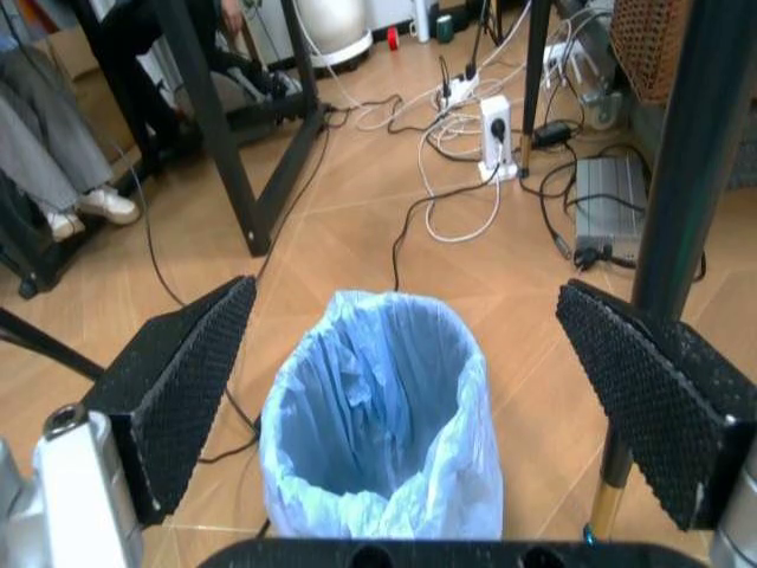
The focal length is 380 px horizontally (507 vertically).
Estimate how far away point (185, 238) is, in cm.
134.1
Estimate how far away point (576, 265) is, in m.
0.784
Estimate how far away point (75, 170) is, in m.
1.387
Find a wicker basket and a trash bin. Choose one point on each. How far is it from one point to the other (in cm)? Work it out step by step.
Wicker basket: at (647, 28), depth ≈ 82.1 cm
Trash bin: at (380, 443), depth ≈ 56.6 cm
Gap across the image ≈ 82.6 cm
Depth gap = 82.1 - 56.6 = 25.5 cm
Total distance = sqrt(gap across the image^2 + depth gap^2) = sqrt(82.6^2 + 25.5^2) = 86.4 cm
